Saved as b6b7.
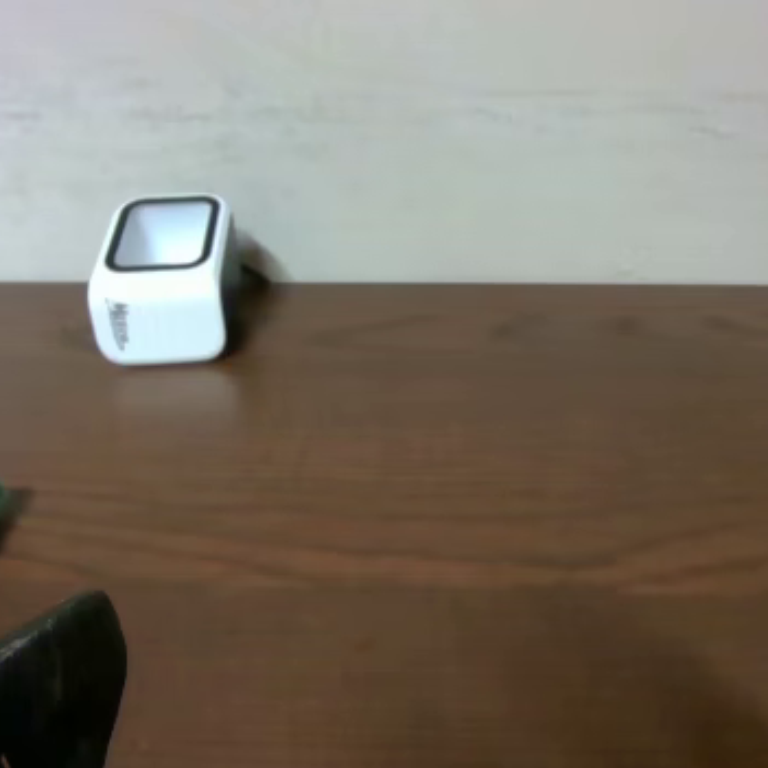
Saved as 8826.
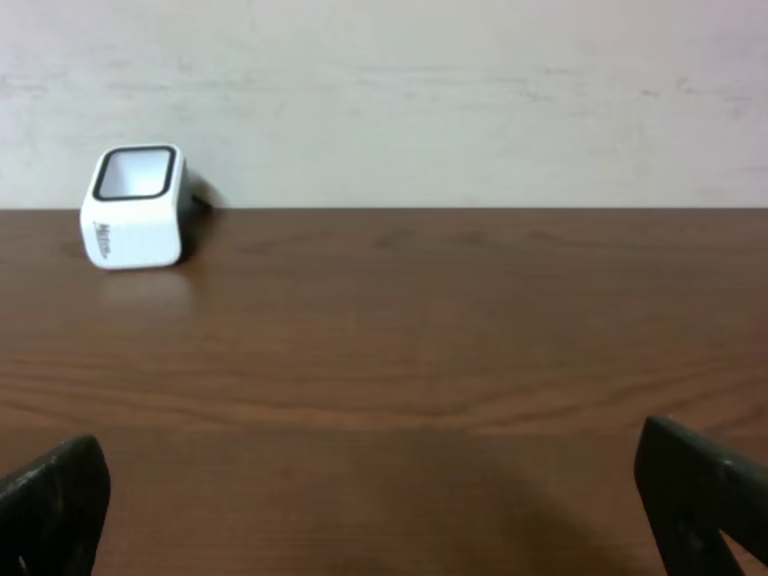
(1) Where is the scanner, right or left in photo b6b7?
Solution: Left.
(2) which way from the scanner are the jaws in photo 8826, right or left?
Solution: Right.
